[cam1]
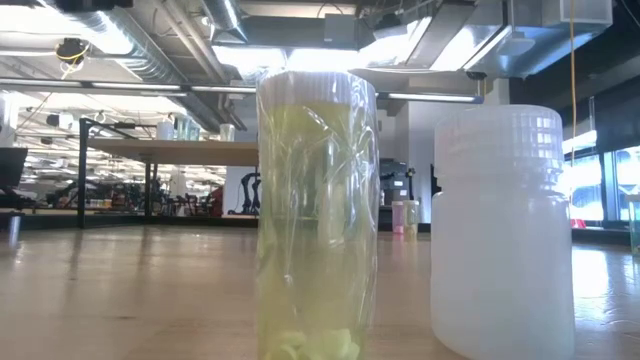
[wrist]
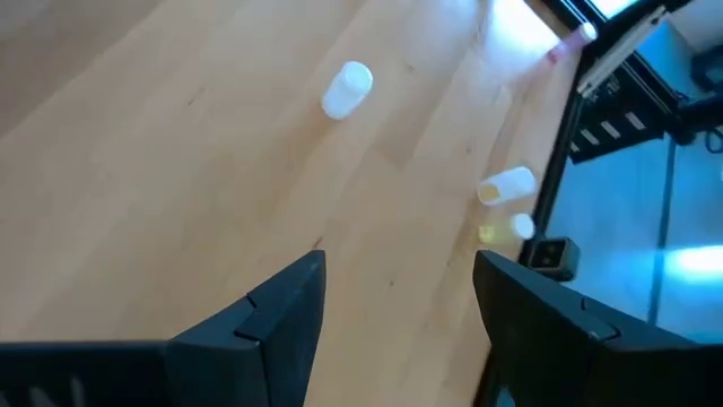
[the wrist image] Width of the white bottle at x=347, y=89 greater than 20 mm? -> yes
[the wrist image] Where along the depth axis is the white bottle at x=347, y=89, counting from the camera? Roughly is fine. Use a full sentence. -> The camera is separated from the white bottle at x=347, y=89 by 335 mm.
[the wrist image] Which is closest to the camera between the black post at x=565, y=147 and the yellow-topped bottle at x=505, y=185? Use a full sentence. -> Of the black post at x=565, y=147 and the yellow-topped bottle at x=505, y=185, nearest the camera position is the yellow-topped bottle.
